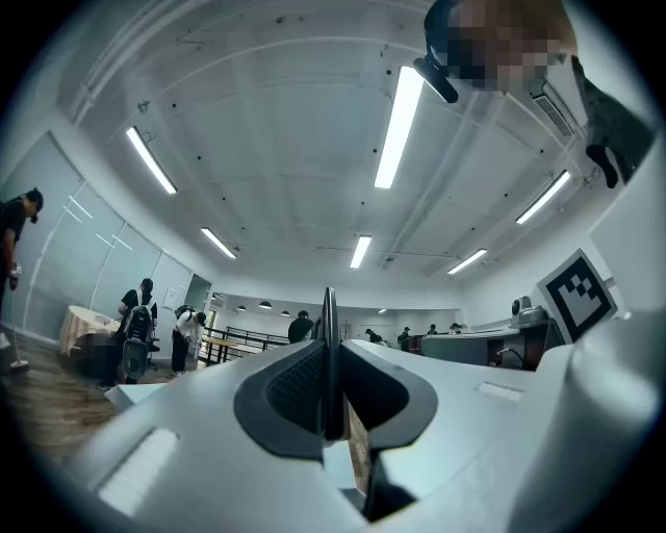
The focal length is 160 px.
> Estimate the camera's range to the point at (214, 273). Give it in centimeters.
About 421 cm.
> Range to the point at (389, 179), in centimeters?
About 149 cm.
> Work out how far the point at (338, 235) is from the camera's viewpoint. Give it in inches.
About 155 in.
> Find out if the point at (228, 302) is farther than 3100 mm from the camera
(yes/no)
Yes.
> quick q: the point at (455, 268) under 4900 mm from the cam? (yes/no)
Yes.
